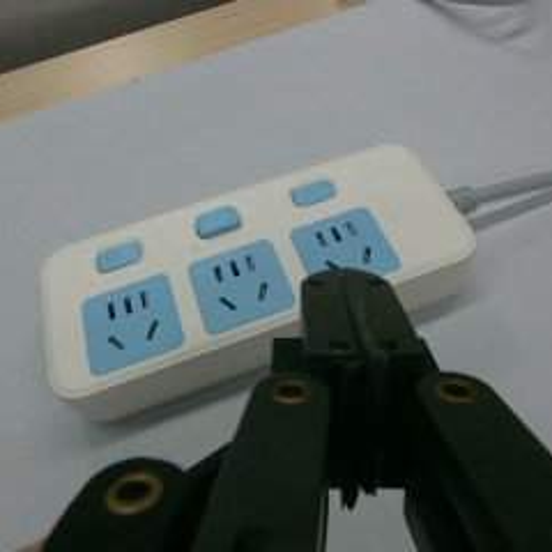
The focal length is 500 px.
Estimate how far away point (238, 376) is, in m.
0.199
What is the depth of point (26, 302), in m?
0.227
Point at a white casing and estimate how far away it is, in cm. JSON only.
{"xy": [380, 178], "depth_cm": 21.4}
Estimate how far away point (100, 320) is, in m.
0.184
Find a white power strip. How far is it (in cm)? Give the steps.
Position in the image: (171, 293)
Opposite edges: (46, 347), (454, 211)
Size in pixels = √((454 − 46)² + (347 − 211)²) = 430 px
Real size ≈ 16.3 cm
Depth = focal length × real size / size in pixels = 500 × 16.3 / 430 = 19.0 cm
